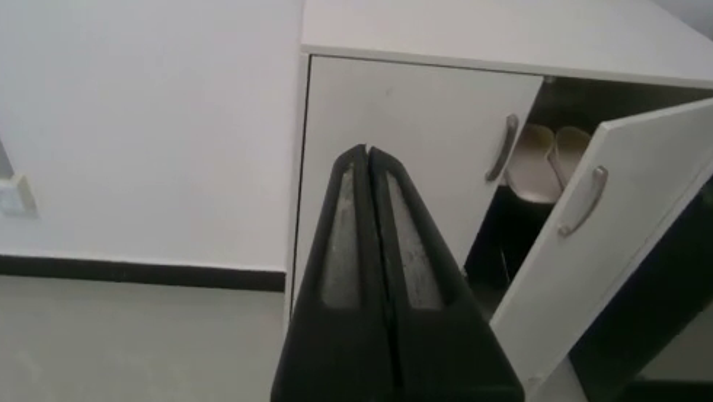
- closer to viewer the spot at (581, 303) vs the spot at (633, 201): spot at (633, 201)
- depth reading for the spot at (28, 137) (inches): 33
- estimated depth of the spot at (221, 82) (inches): 31
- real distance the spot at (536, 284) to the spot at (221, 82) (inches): 23
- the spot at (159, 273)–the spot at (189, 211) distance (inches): 9
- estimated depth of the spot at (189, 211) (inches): 39
